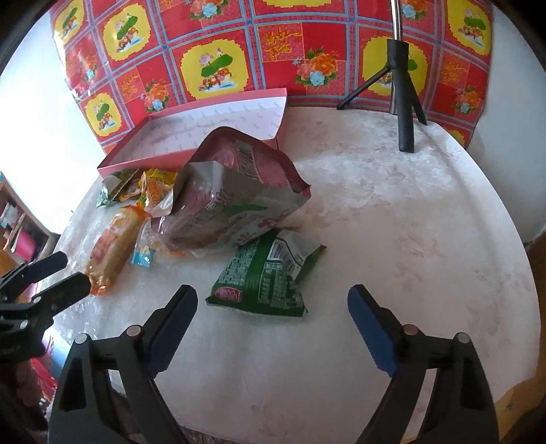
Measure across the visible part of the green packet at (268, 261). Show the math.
Physical size ≈ 5.2 cm
Edges: (253, 313), (279, 229)
Apparent size = √((279 − 253)² + (313 − 229)²) = 88 px
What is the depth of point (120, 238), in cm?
14.4
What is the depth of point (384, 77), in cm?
23.2
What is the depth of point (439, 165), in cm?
18.8
